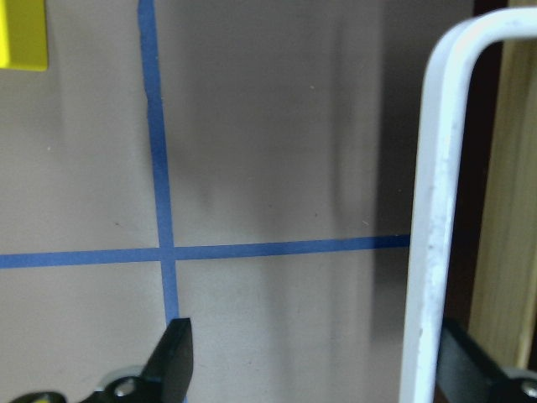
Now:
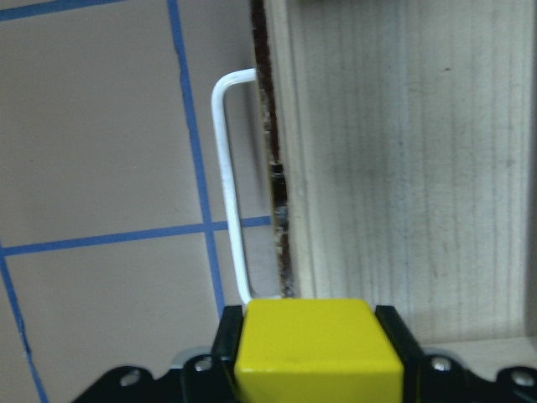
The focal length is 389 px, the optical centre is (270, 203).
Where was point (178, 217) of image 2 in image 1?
[120, 235]
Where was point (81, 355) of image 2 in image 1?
out of view
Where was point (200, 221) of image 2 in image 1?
[156, 245]
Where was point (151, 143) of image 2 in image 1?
[84, 114]
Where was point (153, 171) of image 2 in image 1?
[84, 161]
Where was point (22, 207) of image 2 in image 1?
out of view
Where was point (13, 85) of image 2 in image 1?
out of view
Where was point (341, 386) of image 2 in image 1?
out of view
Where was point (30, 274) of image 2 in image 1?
out of view
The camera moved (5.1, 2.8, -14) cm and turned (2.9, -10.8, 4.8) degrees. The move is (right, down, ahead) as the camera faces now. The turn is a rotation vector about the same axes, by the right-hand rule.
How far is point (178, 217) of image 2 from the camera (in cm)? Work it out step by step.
In image 1: (120, 235)
Lens distortion: small
With the camera's turn undone = (120, 235) rotated by (-2.9, 10.8, -4.8) degrees = (202, 262)
Shift in y = 262 - 217 = 45 px
Pixels from centre = 262 - 203 = 59 px
Depth = (focal length * move down - pixels from centre * move ahead) / shift = (389 * 2.8 - 59 * (-14)) / 45 = (1089.2 - (-826)) / 45 = 1915.2 / 45 = 42.6 cm
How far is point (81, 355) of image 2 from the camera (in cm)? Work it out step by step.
In image 1: out of view, so can't triangulate
Estimated depth: about 45.7 cm
